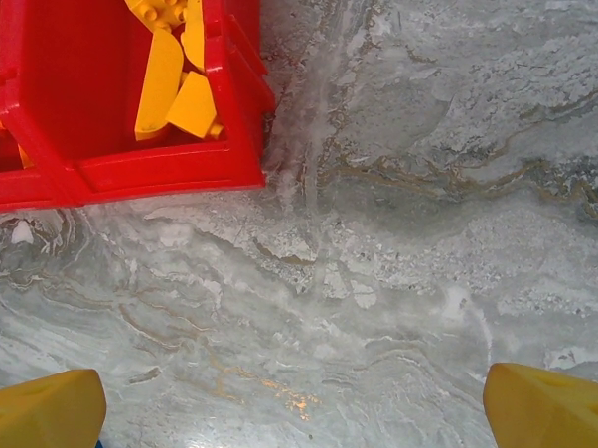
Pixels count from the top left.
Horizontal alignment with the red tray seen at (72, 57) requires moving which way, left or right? Left.
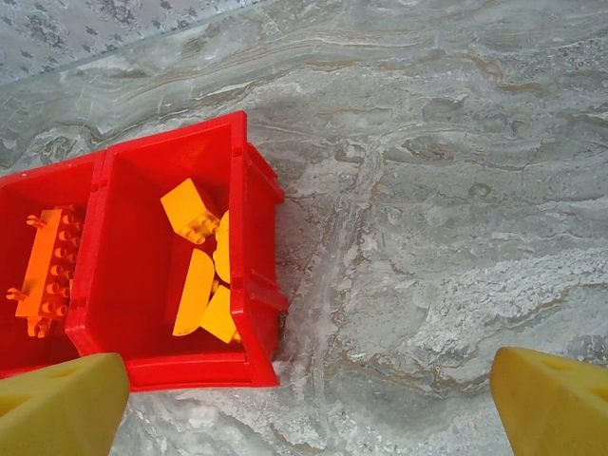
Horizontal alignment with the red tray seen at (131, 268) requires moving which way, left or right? Left.
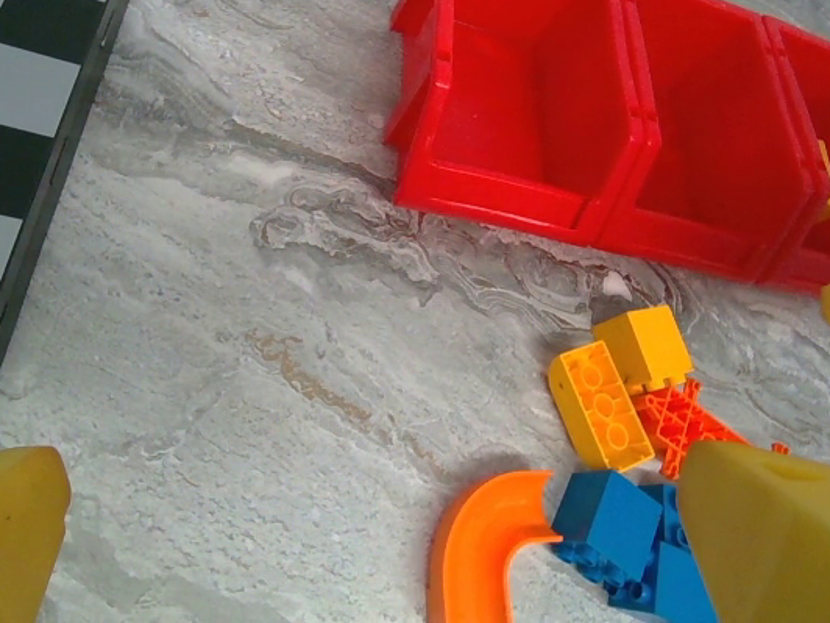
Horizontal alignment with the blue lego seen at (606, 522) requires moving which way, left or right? Right.
